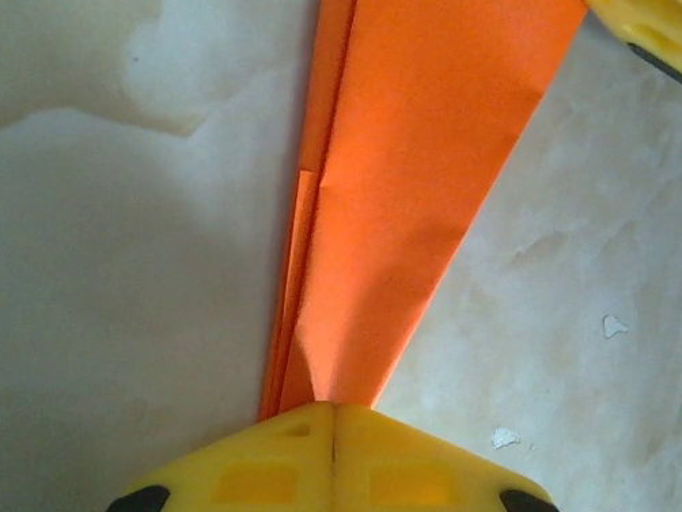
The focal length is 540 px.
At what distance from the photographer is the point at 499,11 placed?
0.293 ft

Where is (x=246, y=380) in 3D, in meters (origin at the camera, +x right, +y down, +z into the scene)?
(-0.015, 0.020, 0.085)

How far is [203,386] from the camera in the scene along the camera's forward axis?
81mm

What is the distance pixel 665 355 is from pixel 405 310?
0.437 ft

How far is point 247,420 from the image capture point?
0.087m

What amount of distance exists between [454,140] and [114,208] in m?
0.058

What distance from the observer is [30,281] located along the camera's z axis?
64 millimetres

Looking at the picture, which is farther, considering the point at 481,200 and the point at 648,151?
the point at 648,151

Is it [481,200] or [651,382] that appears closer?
[481,200]

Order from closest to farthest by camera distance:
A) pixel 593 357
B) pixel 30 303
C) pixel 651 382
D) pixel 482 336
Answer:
pixel 30 303, pixel 482 336, pixel 593 357, pixel 651 382

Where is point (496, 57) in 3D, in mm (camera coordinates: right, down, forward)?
(27, -35, 93)

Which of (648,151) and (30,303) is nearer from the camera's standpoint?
(30,303)

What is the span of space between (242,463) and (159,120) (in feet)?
0.154

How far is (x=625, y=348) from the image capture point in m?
0.165

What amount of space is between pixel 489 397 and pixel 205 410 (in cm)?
7.1

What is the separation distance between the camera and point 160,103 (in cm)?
7.0

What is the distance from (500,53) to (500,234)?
40 millimetres

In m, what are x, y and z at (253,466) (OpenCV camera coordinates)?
(-0.012, 0.028, 0.072)

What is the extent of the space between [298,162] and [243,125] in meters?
0.011

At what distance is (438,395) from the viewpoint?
0.115 meters

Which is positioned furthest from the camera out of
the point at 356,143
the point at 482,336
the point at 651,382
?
the point at 651,382

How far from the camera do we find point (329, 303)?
0.291ft

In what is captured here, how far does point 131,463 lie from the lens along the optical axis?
0.076m
